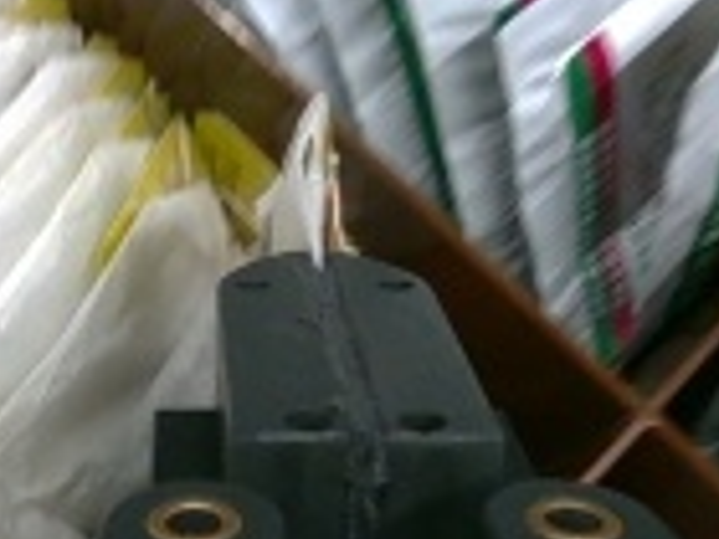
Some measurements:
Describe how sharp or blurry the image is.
The image is blurry and low in resolution, with little fine detail.
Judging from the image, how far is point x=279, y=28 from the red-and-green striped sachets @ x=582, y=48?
about 3.8 centimeters
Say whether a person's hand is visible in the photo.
No, none is visible.
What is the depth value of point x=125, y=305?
about 14.1 centimeters
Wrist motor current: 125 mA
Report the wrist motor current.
125 mA
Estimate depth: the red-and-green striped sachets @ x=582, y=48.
about 14.2 centimeters
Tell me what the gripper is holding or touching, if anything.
A thin, whitish, pointed item is at the tip of the dark gripper and seems to be pinched between its jaws.
